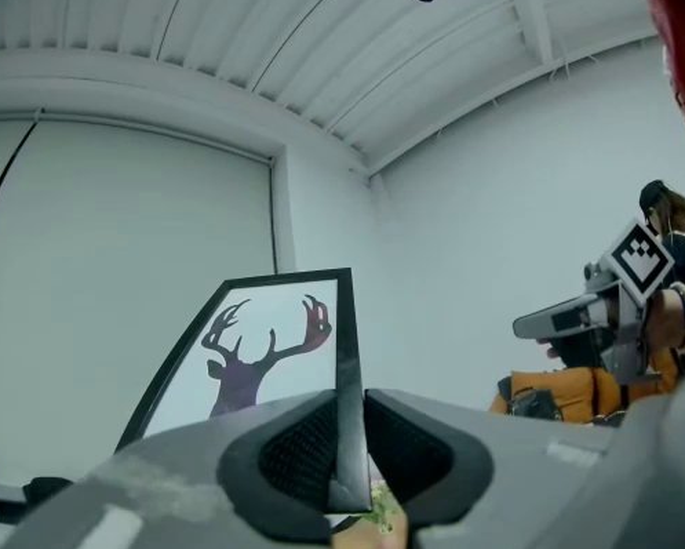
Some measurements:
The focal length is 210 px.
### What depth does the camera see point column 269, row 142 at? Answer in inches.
It's about 53.0 inches away.

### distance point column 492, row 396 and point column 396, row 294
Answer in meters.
Somewhere around 1.094 meters.

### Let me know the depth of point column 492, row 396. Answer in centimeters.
The camera is 116.5 centimeters from point column 492, row 396.

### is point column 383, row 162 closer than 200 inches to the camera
yes

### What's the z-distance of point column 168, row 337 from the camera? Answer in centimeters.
76.4 centimeters or so.

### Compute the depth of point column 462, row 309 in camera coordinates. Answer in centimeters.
Somewhere near 141.2 centimeters.

